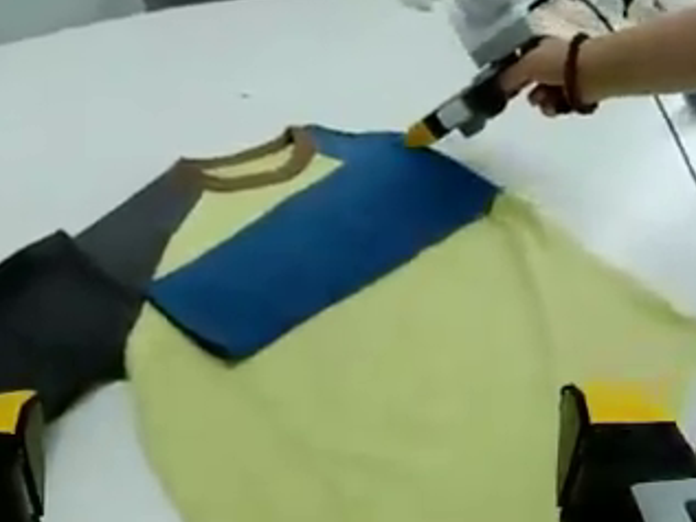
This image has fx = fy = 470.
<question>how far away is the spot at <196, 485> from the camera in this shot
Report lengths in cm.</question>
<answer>Around 20.7 centimetres.</answer>
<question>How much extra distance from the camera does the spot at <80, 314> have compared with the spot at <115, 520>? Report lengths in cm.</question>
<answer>The spot at <80, 314> is 8.4 centimetres farther back.</answer>
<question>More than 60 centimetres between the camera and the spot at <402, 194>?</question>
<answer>no</answer>
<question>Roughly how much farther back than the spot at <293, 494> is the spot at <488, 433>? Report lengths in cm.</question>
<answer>It's 3.4 centimetres deeper.</answer>
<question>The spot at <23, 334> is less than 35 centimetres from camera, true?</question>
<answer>yes</answer>
